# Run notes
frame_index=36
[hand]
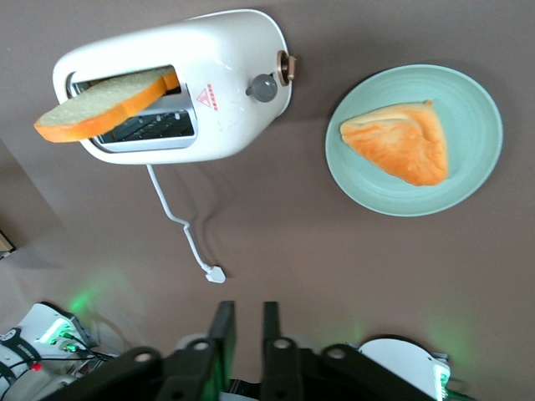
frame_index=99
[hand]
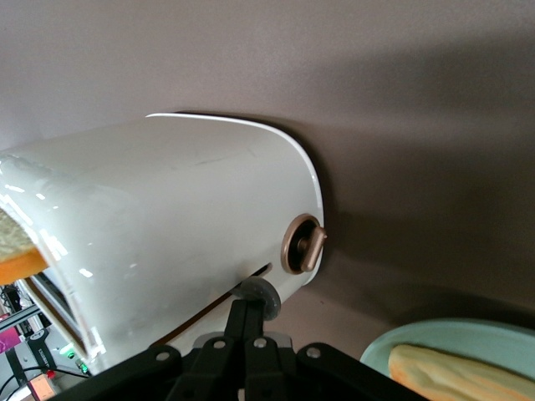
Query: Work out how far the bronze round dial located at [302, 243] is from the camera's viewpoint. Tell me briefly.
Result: Close to 20.2cm.
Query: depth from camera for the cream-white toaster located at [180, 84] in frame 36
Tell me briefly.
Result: The camera is 29.5cm from the cream-white toaster located at [180, 84] in frame 36.
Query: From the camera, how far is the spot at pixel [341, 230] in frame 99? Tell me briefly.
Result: Depth: 23.6cm.
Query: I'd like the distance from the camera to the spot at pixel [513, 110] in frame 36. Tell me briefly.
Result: 35.9cm or so.
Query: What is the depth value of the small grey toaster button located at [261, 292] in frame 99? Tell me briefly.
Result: Somewhere near 15.4cm.
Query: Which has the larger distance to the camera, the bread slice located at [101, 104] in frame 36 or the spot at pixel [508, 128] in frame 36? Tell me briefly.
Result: The spot at pixel [508, 128] in frame 36 is farther.
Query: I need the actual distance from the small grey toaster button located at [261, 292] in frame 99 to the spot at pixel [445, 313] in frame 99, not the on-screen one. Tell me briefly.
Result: 13.2cm or so.
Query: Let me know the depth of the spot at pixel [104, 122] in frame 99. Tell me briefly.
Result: The depth is 42.9cm.
